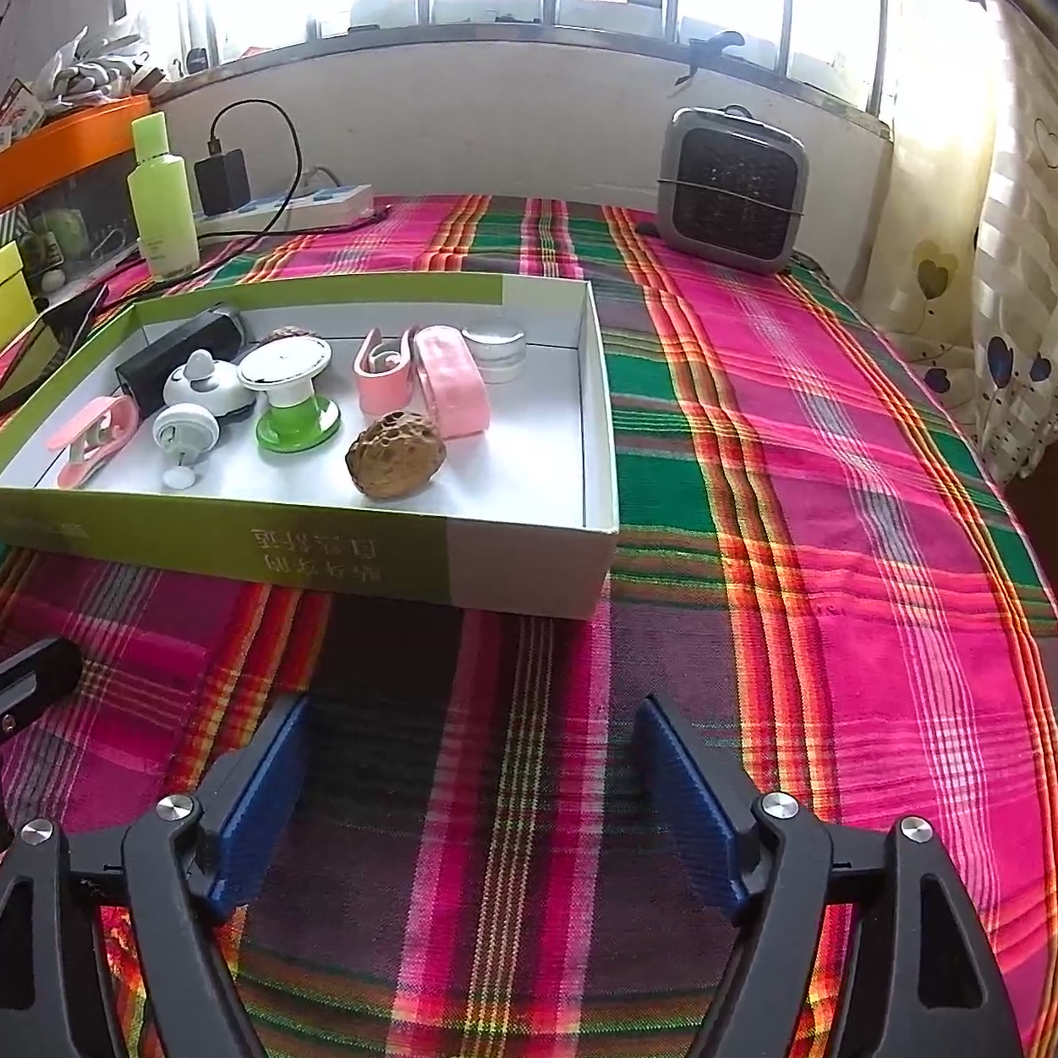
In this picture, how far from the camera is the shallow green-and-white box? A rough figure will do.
109 mm.
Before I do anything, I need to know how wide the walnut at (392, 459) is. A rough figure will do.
28 mm.
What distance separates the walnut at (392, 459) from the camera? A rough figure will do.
145 mm.
